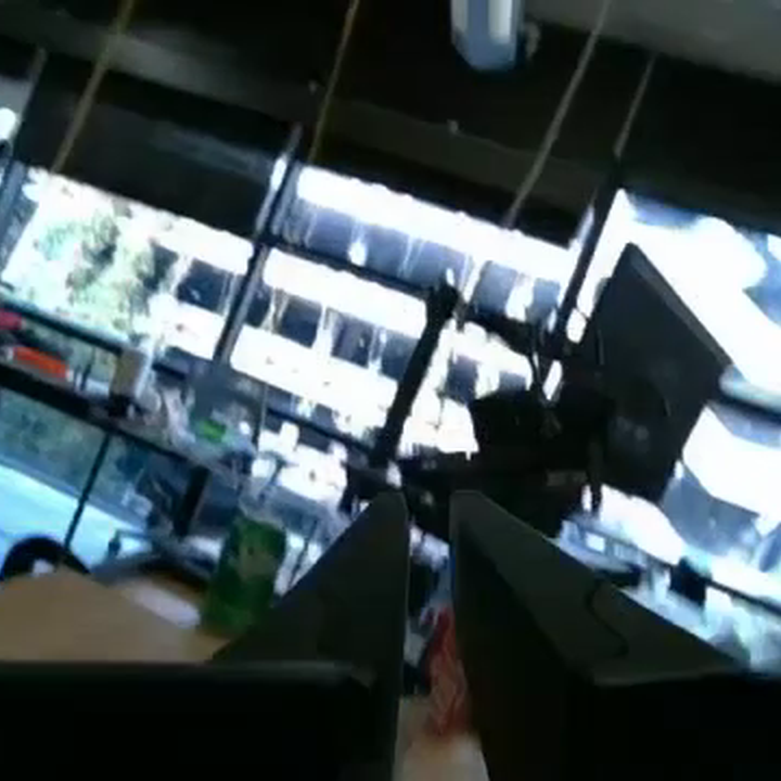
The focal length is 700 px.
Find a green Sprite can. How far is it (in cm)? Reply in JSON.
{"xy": [237, 599], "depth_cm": 71.8}
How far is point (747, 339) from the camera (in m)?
3.040
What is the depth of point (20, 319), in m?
3.445
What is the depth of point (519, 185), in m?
3.039
